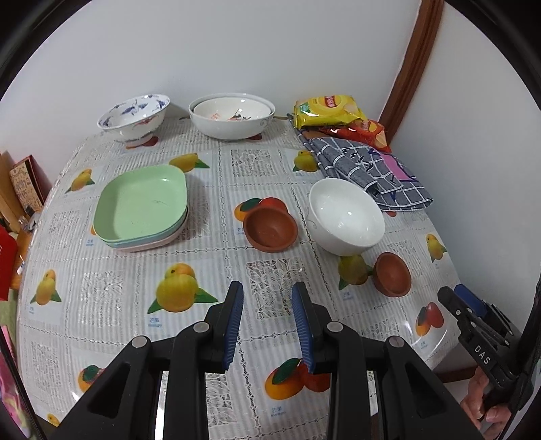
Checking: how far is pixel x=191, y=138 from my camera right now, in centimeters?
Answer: 41.1 cm.
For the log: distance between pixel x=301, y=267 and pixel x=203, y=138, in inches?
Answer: I'd say 13.8 in.
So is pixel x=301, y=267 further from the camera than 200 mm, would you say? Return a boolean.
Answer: True
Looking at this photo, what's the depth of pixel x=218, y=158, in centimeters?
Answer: Around 37.2 cm.
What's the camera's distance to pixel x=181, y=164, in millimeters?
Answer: About 344 mm.
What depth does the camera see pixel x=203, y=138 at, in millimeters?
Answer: Pixel x=203, y=138 sits about 417 mm away.
